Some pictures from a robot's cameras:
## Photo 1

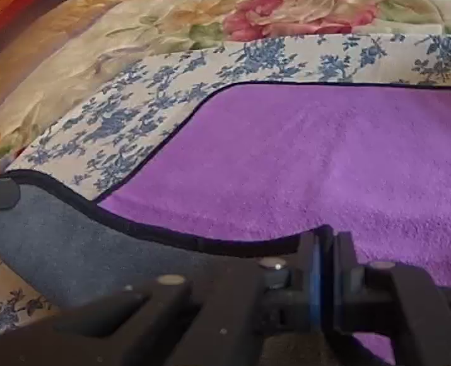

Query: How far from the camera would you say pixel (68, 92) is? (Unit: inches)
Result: 27.2
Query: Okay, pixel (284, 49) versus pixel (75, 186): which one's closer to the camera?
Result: pixel (75, 186)
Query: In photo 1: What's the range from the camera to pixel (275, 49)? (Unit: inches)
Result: 21.1
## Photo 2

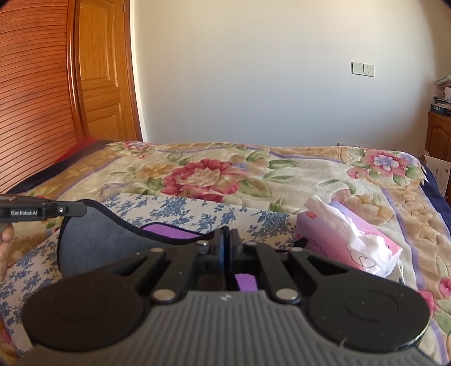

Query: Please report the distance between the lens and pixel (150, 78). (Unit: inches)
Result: 66.0
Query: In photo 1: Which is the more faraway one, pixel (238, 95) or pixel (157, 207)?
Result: pixel (238, 95)
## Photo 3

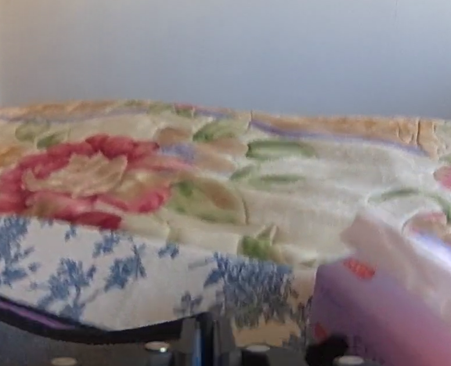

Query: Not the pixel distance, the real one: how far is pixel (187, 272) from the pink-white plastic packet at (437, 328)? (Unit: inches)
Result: 7.3
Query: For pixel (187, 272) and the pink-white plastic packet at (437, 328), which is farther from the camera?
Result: pixel (187, 272)
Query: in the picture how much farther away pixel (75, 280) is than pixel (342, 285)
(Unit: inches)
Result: 3.4
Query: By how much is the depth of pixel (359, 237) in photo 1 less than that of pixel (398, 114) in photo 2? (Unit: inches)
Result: 30.7
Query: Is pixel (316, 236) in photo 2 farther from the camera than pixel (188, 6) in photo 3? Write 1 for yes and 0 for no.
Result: 0
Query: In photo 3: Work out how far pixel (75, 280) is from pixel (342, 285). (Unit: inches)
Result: 7.5
